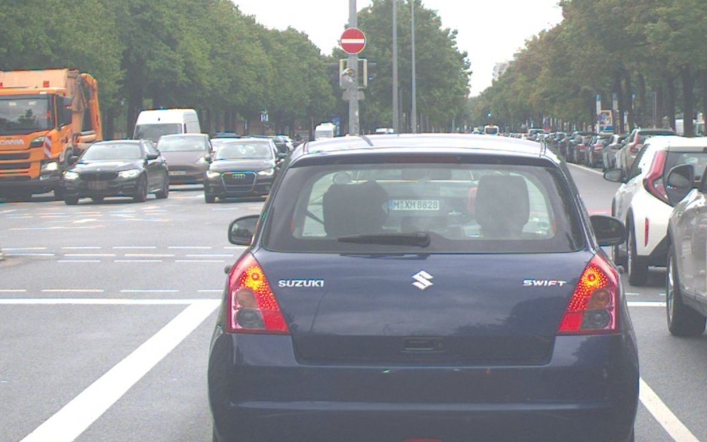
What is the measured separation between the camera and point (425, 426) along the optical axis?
8.54 meters

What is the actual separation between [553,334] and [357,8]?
44963 mm

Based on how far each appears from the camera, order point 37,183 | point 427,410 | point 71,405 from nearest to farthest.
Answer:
point 427,410
point 71,405
point 37,183

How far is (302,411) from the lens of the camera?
8509mm

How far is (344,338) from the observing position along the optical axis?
338 inches

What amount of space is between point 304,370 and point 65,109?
169ft

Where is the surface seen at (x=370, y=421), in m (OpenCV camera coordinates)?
(0.06, 0.73, 8.58)

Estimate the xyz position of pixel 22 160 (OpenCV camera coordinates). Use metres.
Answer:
(-8.29, -1.50, 58.59)

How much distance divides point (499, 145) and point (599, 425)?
4.82 feet

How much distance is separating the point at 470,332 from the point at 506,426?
37cm

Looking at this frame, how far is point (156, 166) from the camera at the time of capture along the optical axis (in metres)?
54.1

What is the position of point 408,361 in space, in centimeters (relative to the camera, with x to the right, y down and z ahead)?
(20, 51, 854)

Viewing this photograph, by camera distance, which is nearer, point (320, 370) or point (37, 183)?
point (320, 370)

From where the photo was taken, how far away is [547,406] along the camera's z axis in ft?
27.8

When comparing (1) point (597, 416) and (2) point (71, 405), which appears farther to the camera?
(2) point (71, 405)

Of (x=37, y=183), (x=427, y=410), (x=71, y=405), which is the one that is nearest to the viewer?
(x=427, y=410)

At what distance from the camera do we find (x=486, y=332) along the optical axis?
28.0 ft

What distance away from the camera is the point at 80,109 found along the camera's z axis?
58.7 meters

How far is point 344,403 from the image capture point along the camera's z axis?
27.9 ft

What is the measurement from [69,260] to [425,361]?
18779 millimetres

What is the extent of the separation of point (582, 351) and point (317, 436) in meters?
1.02

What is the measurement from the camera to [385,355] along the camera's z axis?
27.9 ft
